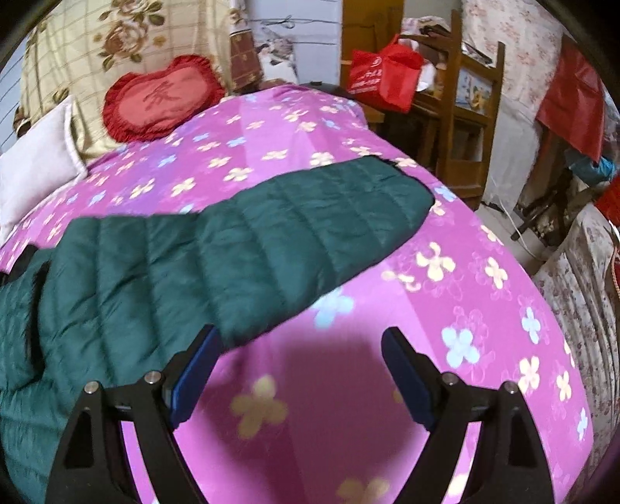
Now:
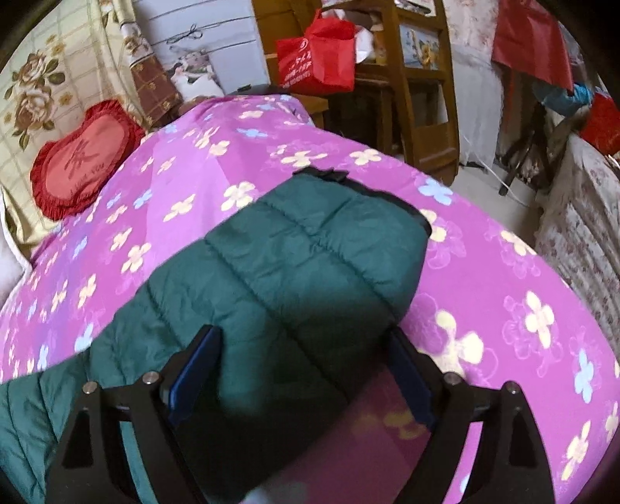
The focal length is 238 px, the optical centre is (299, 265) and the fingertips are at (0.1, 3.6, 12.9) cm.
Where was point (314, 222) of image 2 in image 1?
[376, 178]
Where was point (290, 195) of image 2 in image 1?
[364, 164]
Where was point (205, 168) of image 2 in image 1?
[296, 136]
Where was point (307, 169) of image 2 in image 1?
[372, 155]
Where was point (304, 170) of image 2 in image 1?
[370, 155]
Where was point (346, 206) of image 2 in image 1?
[393, 177]
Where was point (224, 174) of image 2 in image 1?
[312, 143]
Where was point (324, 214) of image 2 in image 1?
[382, 176]
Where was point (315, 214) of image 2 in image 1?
[377, 175]
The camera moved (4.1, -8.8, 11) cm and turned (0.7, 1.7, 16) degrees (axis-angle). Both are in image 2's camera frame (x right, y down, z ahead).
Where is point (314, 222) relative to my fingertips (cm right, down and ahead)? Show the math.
In image 1: (376, 178)
Lens distortion: too large to triangulate
Depth: about 13.8 cm
Right of the camera = (x - centre x) * depth / focal length = (314 - 299) * 13.8 / 238 = 0.9 cm
Down from the camera = (y - centre y) * depth / focal length = (222 - 265) * 13.8 / 238 = -2.5 cm
From the fingertips = (right, down, depth) - fingertips = (0.9, -2.5, 13.8) - (0.1, 3.6, 12.9) = (0.8, -6.1, 0.9) cm
Between the fingers? no
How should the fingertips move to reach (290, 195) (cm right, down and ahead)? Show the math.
In image 1: (364, 164)
Lens distortion: too large to triangulate
Depth: about 15.6 cm
Right of the camera = (x - centre x) * depth / focal length = (290 - 299) * 15.6 / 238 = -0.6 cm
Down from the camera = (y - centre y) * depth / focal length = (195 - 265) * 15.6 / 238 = -4.6 cm
From the fingertips = (right, down, depth) - fingertips = (-0.6, -4.6, 15.6) - (0.1, 3.6, 12.9) = (-0.7, -8.2, 2.7) cm
Between the fingers? no
